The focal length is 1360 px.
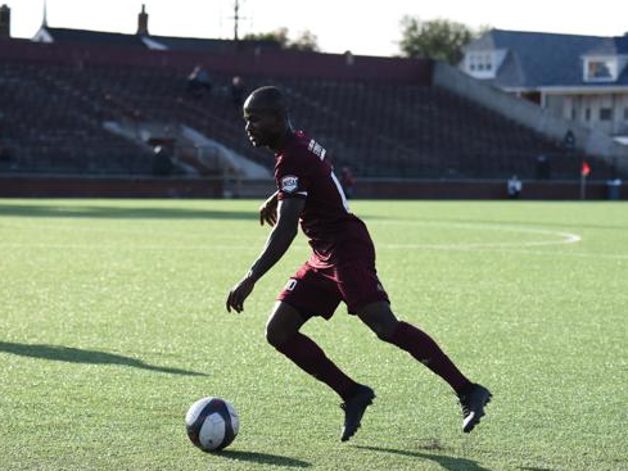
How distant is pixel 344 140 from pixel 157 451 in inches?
2146

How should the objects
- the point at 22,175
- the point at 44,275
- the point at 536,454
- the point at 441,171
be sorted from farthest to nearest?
the point at 441,171 > the point at 22,175 > the point at 44,275 > the point at 536,454

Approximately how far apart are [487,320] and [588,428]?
530cm

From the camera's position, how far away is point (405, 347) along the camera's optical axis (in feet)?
24.5

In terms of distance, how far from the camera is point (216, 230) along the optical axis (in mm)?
28279

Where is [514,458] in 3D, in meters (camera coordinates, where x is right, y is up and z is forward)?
(1.04, -1.16, 7.05)

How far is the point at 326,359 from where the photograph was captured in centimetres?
770

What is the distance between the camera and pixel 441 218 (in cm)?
3568

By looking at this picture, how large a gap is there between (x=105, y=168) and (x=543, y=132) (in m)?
26.5

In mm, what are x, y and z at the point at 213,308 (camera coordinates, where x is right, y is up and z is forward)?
(-1033, -755, 14058)

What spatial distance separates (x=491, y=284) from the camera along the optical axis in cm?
1694

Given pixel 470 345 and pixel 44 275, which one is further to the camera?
pixel 44 275

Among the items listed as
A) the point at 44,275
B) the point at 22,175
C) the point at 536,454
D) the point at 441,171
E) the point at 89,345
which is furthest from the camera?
the point at 441,171

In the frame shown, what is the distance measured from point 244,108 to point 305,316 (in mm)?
1197

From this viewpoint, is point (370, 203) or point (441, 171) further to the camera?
point (441, 171)

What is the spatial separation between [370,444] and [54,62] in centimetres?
5633

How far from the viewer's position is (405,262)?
20.4 m

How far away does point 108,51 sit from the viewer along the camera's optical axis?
63.6 metres

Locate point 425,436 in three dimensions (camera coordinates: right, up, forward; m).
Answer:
(0.62, -1.12, 7.57)

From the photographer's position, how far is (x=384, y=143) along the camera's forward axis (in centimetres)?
6214

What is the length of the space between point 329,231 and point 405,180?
4901 cm

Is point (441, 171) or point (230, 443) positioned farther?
point (441, 171)

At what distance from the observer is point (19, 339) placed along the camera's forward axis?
37.0 ft
